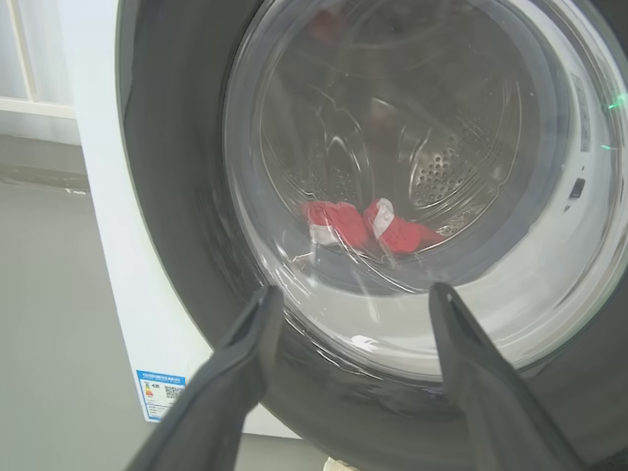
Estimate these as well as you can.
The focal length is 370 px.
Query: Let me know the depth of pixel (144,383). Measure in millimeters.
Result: Around 533 mm.
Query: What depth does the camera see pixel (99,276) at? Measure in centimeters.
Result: About 85.8 cm from the camera.
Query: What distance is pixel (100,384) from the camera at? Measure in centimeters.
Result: It's roughly 64.9 cm from the lens.
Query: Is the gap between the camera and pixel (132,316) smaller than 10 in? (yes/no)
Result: no
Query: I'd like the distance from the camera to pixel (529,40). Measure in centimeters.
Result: 29.4 cm.
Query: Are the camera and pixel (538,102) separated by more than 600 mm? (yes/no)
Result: no
